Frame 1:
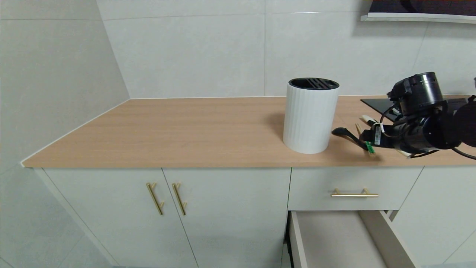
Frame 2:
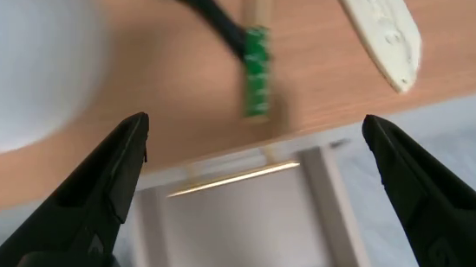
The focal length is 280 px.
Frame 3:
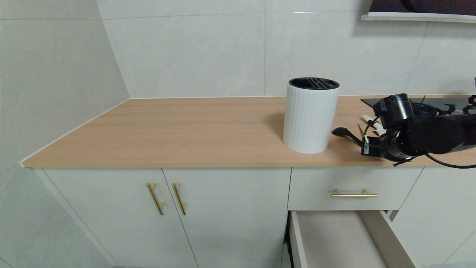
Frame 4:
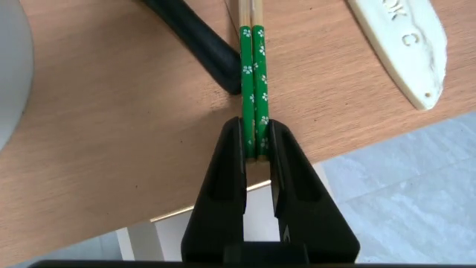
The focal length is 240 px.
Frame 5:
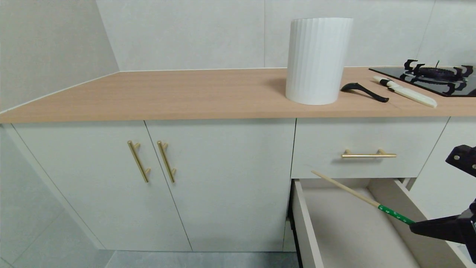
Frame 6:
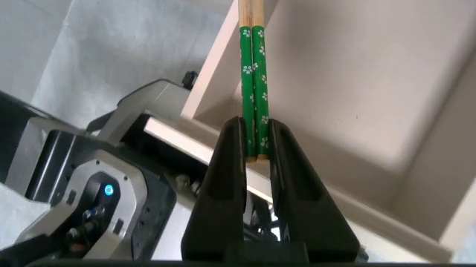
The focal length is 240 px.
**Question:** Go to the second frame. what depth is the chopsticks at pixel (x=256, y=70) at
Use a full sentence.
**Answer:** The chopsticks at pixel (x=256, y=70) is at a depth of 24.0 cm.

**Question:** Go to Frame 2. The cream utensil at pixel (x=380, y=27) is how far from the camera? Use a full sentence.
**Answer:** The camera sees the cream utensil at pixel (x=380, y=27) at a depth of 24.9 cm.

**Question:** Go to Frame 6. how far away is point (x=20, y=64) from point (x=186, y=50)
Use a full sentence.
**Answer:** The distance of point (x=186, y=50) from point (x=20, y=64) is about 65.6 cm.

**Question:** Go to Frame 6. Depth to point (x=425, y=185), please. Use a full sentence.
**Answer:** Point (x=425, y=185) has a depth from the camera of 33.8 cm.

